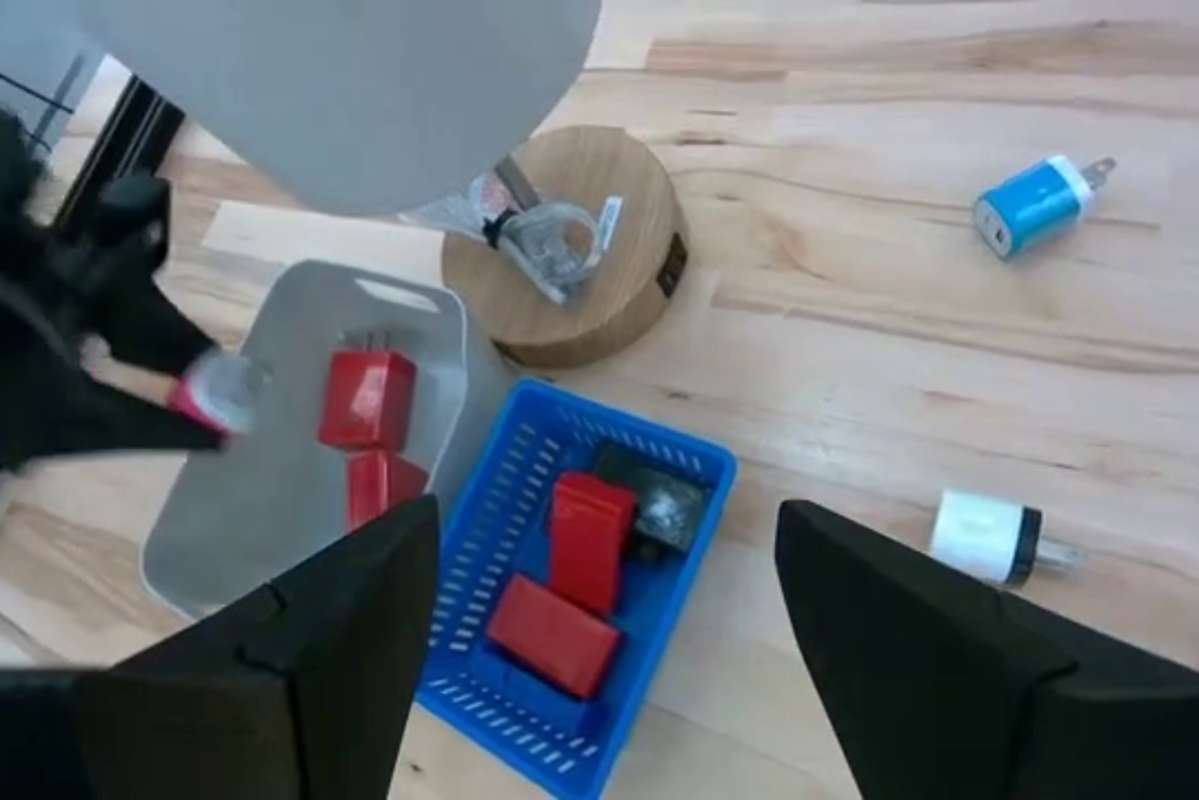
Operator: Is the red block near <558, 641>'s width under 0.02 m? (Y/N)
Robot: N
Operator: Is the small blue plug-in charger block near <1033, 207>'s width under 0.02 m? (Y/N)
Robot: N
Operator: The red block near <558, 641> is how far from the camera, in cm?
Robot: 33.7 cm
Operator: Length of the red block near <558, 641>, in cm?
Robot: 6.1 cm
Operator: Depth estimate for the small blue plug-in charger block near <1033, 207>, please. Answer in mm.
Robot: 310 mm
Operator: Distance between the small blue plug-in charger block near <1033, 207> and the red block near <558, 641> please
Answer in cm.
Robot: 28.6 cm
